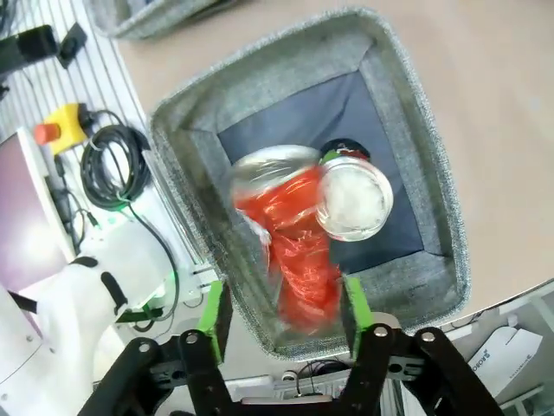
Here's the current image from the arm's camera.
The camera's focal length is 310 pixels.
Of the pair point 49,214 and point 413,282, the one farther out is point 49,214.
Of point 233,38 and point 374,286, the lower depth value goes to point 233,38.
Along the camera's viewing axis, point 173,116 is 275mm out.
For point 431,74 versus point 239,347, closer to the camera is point 431,74.
